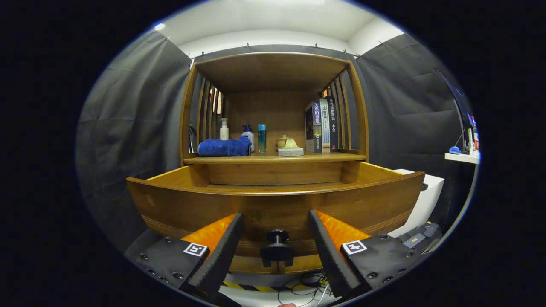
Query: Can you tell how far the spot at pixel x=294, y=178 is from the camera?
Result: Roughly 48.6 centimeters from the viewpoint.
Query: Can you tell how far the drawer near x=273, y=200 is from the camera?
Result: Roughly 14.9 centimeters from the viewpoint.
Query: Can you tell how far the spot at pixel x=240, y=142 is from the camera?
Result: Roughly 44.8 centimeters from the viewpoint.
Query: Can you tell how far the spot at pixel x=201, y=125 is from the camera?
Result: Roughly 48.4 centimeters from the viewpoint.
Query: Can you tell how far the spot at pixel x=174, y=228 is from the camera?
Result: Roughly 15.5 centimeters from the viewpoint.
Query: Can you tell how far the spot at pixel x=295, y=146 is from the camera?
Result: Roughly 41.0 centimeters from the viewpoint.
